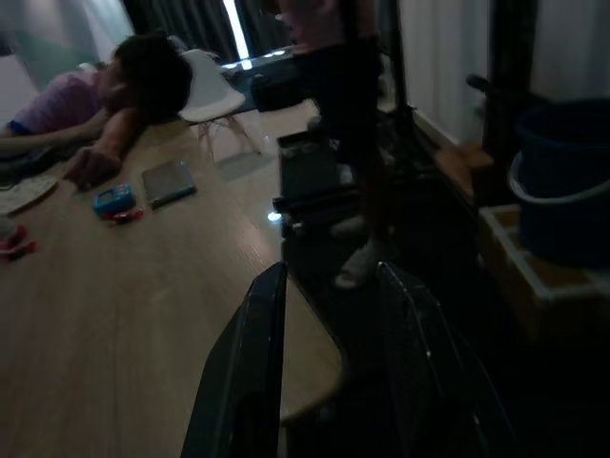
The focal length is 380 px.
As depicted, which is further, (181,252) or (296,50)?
(296,50)

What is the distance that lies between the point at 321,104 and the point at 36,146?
73.7 cm

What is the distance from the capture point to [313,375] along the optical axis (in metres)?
0.254

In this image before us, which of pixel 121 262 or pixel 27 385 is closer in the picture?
pixel 27 385

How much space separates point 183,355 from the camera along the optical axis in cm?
29.5

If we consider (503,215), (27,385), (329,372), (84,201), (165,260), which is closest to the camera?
(329,372)

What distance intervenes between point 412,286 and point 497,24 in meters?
1.068

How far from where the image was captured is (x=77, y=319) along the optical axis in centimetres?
37.2

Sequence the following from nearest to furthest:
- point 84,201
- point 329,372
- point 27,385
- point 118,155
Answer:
1. point 329,372
2. point 27,385
3. point 84,201
4. point 118,155

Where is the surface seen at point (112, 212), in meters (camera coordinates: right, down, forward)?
(-0.291, -0.026, 0.566)

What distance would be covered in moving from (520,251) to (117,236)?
0.835 metres

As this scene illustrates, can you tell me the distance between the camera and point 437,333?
0.245 ft

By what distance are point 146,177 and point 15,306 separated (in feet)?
0.927

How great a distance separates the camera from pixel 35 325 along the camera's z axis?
38.1cm

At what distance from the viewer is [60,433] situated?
266 mm

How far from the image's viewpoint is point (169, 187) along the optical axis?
1.899ft

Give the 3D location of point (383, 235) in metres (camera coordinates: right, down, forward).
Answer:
(0.246, 0.018, 1.266)

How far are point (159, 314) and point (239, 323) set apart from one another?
299 mm

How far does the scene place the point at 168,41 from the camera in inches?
38.68

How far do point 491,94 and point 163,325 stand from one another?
0.985 meters

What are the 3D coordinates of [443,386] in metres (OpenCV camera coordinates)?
(0.023, 0.027, 0.065)

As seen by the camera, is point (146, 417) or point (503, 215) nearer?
point (146, 417)

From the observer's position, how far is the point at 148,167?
0.709 m
